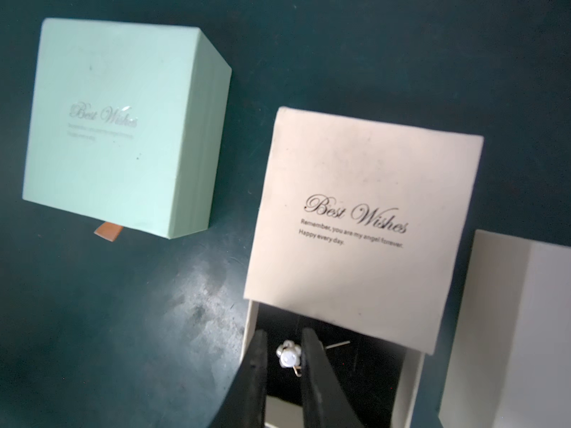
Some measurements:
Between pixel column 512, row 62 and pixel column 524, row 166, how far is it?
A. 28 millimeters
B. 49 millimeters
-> B.
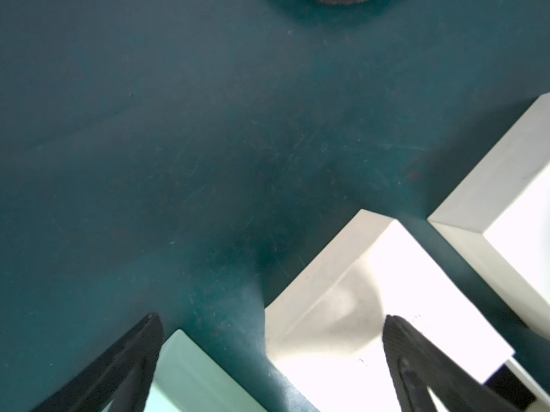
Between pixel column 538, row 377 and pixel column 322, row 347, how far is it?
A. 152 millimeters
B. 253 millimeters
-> A.
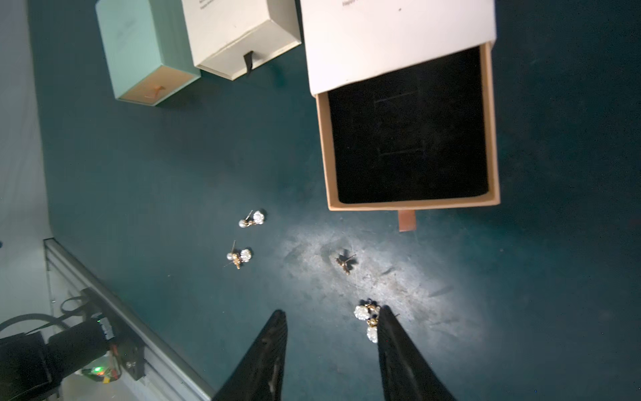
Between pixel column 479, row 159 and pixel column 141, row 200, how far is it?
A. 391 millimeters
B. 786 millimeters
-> A.
